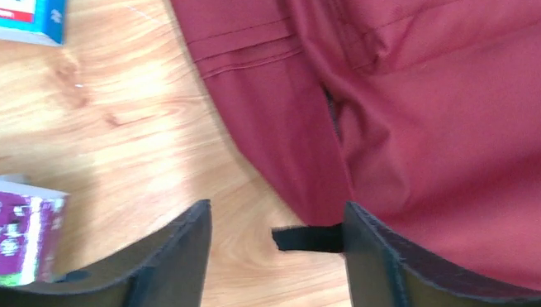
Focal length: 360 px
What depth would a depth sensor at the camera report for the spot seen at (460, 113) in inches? Approx. 7.9 inches
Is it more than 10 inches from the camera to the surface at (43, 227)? Nope
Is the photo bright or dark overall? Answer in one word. Bright
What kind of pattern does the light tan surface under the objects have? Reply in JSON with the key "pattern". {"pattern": "wood grain"}
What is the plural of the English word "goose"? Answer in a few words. The plural is "geese"
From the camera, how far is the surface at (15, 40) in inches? Approx. 7.9 inches
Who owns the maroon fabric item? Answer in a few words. Can't tell from the photo
